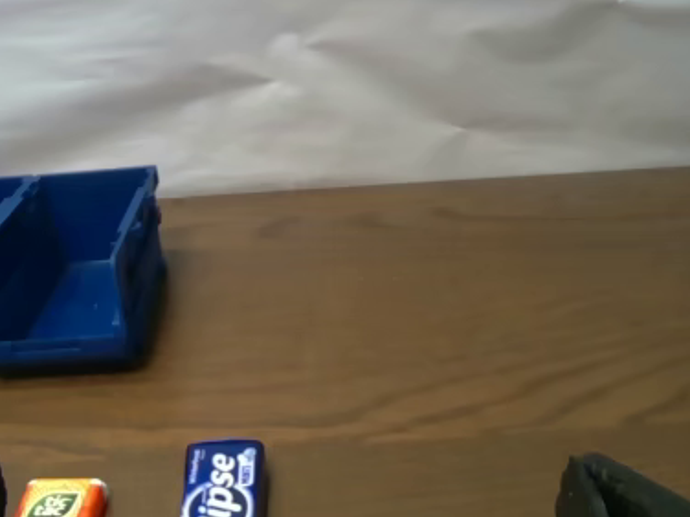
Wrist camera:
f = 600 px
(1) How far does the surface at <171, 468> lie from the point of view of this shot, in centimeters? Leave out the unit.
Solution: 30.1
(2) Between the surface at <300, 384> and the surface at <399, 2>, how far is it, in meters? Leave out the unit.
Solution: 0.343
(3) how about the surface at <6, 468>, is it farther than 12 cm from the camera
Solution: Yes
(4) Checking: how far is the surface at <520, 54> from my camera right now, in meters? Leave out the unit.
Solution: 0.562
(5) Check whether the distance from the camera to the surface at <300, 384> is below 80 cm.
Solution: Yes
